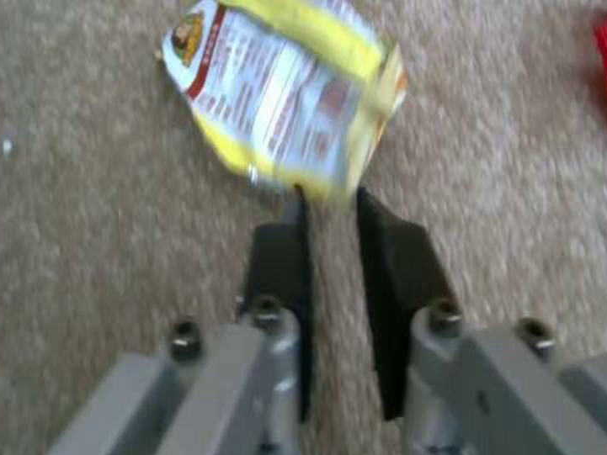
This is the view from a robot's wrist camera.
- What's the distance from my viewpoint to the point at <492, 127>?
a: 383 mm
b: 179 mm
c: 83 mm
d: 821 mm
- b
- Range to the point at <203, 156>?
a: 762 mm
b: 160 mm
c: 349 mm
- b
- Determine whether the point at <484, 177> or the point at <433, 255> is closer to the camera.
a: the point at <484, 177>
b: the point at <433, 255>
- b
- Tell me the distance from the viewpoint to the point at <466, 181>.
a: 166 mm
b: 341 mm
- a
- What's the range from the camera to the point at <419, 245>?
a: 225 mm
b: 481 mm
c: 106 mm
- c
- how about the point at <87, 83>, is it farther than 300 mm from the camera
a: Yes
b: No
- b
